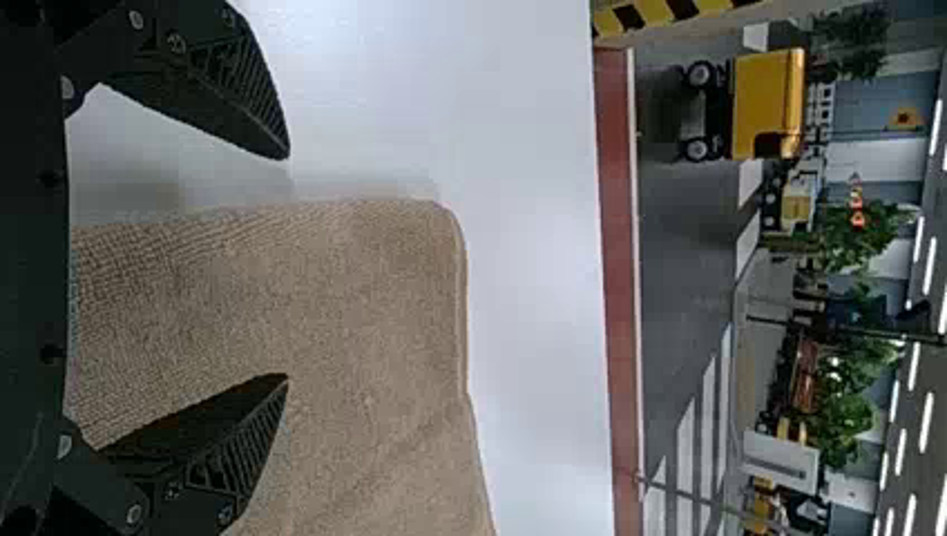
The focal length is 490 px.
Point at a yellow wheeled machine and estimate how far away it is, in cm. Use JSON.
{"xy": [744, 123], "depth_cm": 345.2}
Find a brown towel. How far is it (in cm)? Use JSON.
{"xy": [307, 291], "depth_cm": 23.4}
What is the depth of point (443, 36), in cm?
29.5
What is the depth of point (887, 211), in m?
7.90
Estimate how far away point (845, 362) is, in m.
9.83
